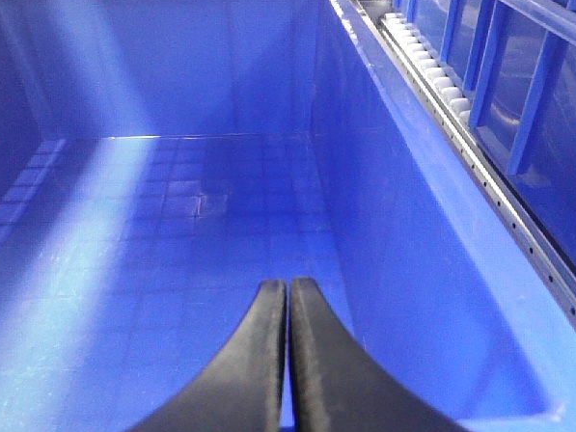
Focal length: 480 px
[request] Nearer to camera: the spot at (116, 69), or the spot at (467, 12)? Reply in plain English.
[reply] The spot at (116, 69) and the spot at (467, 12) differ in depth, and the closer of them is the spot at (116, 69).
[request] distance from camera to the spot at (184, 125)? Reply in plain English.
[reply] From where the picture was taken, the spot at (184, 125) is about 550mm away.
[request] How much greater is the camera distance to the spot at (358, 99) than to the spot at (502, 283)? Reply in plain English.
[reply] Relative to the spot at (502, 283), the spot at (358, 99) is further back by 169mm.
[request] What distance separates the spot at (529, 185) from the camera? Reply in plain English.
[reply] In this image, the depth of the spot at (529, 185) is roughly 439mm.
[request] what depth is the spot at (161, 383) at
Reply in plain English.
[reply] The picture puts the spot at (161, 383) at a depth of 302mm.
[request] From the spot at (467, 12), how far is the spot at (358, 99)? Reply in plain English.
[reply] In the real scene, the spot at (467, 12) and the spot at (358, 99) are separated by 407mm, point to point.
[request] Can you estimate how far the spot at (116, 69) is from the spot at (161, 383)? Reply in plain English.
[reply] The Euclidean distance from the spot at (161, 383) to the spot at (116, 69) measures 346mm.
